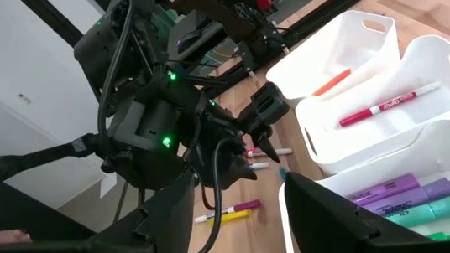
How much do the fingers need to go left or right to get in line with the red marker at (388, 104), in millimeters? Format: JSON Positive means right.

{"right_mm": 240}

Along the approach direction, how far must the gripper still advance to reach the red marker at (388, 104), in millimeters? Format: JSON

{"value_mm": 293}

